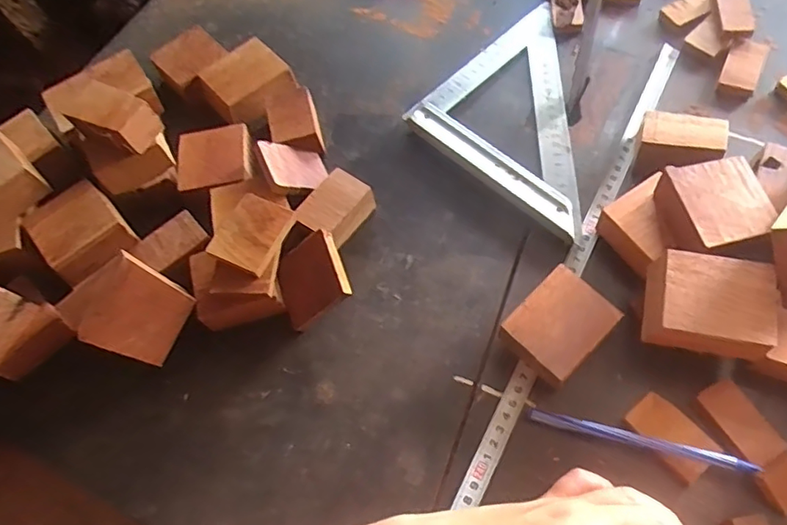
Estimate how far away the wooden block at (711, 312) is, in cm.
34.4
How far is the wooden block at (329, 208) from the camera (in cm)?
43.1
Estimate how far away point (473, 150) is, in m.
0.46
